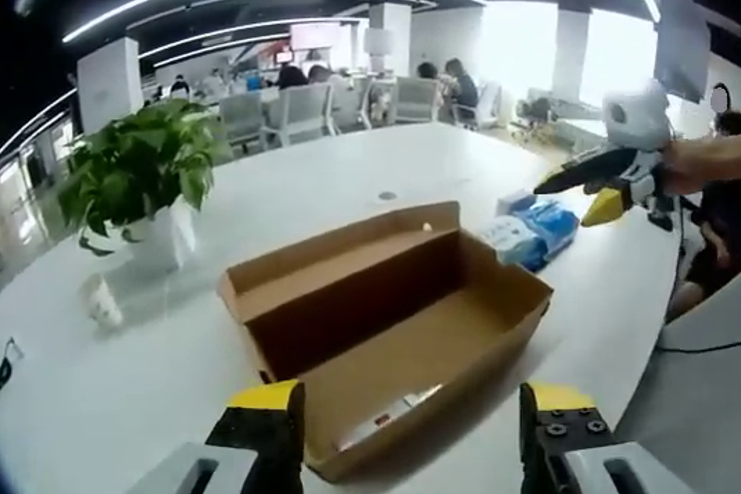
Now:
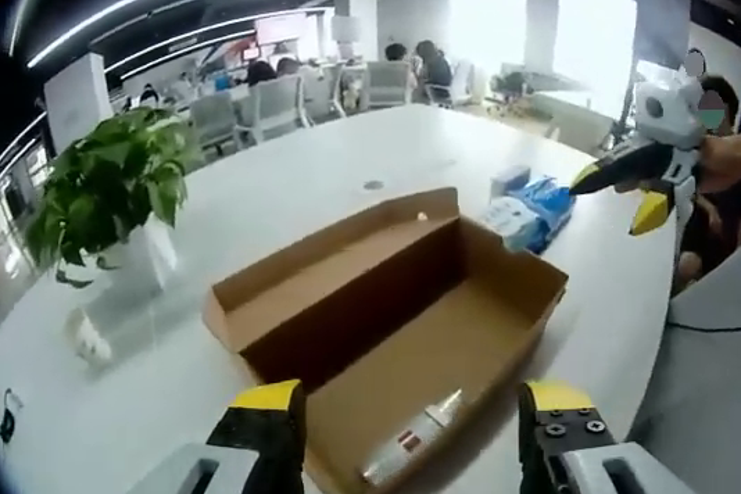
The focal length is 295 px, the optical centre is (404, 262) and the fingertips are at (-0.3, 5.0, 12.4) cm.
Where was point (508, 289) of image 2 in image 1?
[499, 300]
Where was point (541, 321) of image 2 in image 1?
[520, 328]
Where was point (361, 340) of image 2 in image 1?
[356, 331]
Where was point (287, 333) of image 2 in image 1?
[291, 312]
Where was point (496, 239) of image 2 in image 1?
[490, 252]
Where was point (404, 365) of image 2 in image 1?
[392, 357]
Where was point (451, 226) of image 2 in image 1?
[450, 237]
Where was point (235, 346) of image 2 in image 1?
[242, 317]
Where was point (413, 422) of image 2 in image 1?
[391, 407]
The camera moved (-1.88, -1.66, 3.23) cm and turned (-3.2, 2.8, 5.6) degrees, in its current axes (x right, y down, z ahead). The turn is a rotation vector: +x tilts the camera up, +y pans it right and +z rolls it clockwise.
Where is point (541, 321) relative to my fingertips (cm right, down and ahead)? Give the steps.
In image 1: (520, 328)
Lens distortion: too large to triangulate
Estimated depth ≈ 25.5 cm
Right of the camera ≈ 13.1 cm
Down from the camera ≈ 5.6 cm
From the fingertips = (right, down, depth) − fingertips = (13.1, 5.6, 25.5) − (-0.3, 5.0, 12.4) = (13.4, 0.6, 13.1) cm
Between the fingers? no
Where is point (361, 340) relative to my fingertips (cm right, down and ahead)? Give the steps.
In image 1: (356, 331)
Lens distortion: small
With the camera's turn undone = (356, 331) rotated by (3.2, -2.8, -5.6) degrees = (348, 319)
Parallax in y = 319 − 340 = -21 px
Pixels from centre = 319 − 262 = 57 px
Depth = (focal length × move down − pixels from centre × move ahead) / parallax = (295 × (-1.66) − 57 × 3.23) / (-21) = (-489.7 − 184.11) / (-21) = -673.81 / (-21) = 32.1 cm
Right of the camera ≈ -4.8 cm
Down from the camera ≈ 8.8 cm
From the fingertips = (right, down, depth) − fingertips = (-4.8, 8.8, 32.1) − (-0.3, 5.0, 12.4) = (-4.5, 3.8, 19.7) cm
Between the fingers? no
